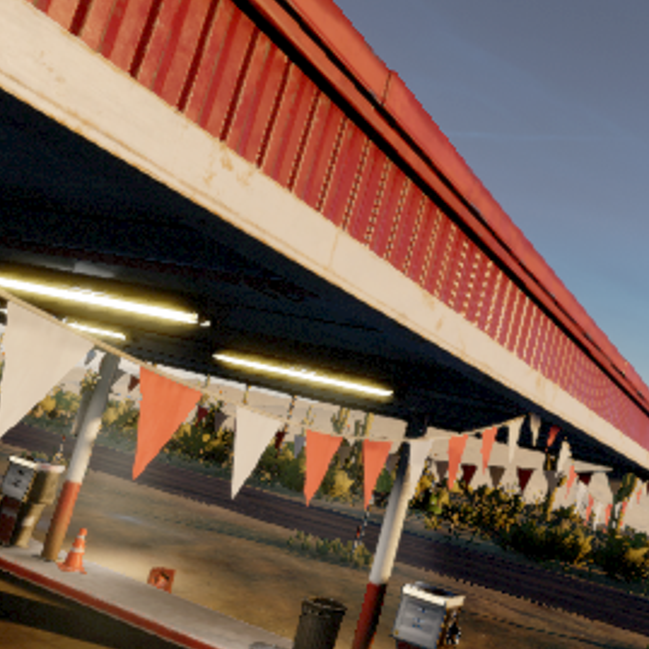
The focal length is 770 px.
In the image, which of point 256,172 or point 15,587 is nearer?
point 256,172

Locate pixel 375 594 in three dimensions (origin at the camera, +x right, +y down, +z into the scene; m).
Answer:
(0.79, 3.83, 10.89)

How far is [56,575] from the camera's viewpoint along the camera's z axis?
13419 mm

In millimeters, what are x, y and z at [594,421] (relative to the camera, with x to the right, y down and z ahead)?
(2455, 871, 6610)

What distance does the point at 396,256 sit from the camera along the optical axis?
10.9 ft

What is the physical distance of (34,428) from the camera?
44107 mm

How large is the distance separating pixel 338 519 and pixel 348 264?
28.2 meters

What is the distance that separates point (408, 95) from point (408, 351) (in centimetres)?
381

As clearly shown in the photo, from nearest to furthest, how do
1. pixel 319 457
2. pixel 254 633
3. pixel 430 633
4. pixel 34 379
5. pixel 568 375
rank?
pixel 34 379 < pixel 319 457 < pixel 568 375 < pixel 430 633 < pixel 254 633

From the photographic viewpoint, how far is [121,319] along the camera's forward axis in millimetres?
9610

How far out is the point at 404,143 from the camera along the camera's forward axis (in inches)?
122

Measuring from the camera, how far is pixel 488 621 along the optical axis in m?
16.6

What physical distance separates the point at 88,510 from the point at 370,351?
15716 mm

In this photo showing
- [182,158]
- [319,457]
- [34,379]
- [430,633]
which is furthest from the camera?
[430,633]

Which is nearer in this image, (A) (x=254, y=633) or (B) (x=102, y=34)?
(B) (x=102, y=34)

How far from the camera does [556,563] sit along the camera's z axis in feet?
95.4

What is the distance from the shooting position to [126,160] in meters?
2.10

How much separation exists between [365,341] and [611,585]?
26.0 metres

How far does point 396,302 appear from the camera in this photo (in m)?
3.35

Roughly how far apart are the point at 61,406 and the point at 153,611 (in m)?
59.5

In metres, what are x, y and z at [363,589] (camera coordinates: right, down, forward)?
(1.00, 6.03, 17.52)

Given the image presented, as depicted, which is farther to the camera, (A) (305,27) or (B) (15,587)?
(B) (15,587)

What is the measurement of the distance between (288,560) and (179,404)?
17321 millimetres
